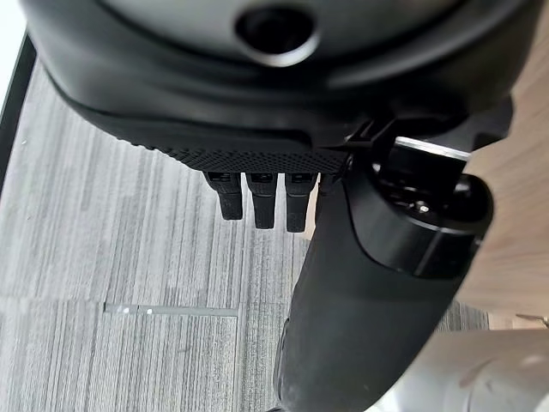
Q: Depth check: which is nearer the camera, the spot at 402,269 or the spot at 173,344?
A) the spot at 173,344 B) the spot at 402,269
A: B
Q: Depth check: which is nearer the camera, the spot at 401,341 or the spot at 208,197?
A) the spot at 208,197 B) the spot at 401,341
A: B
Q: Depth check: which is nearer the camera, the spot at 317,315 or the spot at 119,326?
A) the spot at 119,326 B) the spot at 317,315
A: B
